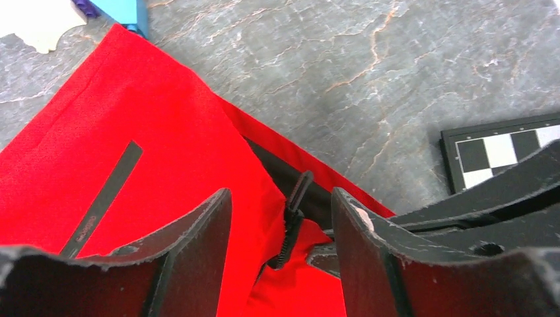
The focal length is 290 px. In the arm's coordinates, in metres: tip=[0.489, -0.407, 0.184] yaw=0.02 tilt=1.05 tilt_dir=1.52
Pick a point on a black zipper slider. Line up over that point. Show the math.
Black zipper slider: at (291, 216)
Going straight down, the gripper lands at: (279, 195)
Error right in the image ≈ 0.006 m
Error up in the image ≈ -0.011 m
Image right, in the arm's axes = (cos(yaw), sin(yaw)) = (cos(0.02), sin(0.02)) = (1.000, 0.020)
Image up, in the arm's axes = (-sin(yaw), cos(yaw)) = (-0.020, 1.000)
Move = error right × image right + error up × image up = 0.006 × (1.000, 0.020) + (-0.011) × (-0.020, 1.000) = (0.006, -0.011) m
New position = tip + move = (0.489, -0.407) + (0.006, -0.011) = (0.495, -0.418) m
Distance to move = √(0.006² + (-0.011)²) = 0.013 m
Lined up before the move (within 0.02 m)? 0.013 < 0.02, so yes
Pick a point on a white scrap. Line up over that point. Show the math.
White scrap: at (39, 23)
Going straight down, the gripper lands at: (279, 195)
Error right in the image ≈ -0.226 m
Error up in the image ≈ 0.176 m
Image right, in the arm's axes = (cos(yaw), sin(yaw)) = (cos(0.02), sin(0.02)) = (1.000, 0.020)
Image up, in the arm's axes = (-sin(yaw), cos(yaw)) = (-0.020, 1.000)
Move = error right × image right + error up × image up = -0.226 × (1.000, 0.020) + 0.176 × (-0.020, 1.000) = (-0.230, 0.171) m
New position = tip + move = (0.489, -0.407) + (-0.230, 0.171) = (0.259, -0.236) m
Distance to move = √((-0.230)² + 0.171²) = 0.287 m
Lined up before the move (within 0.02 m)? 0.287 ≥ 0.02, so no
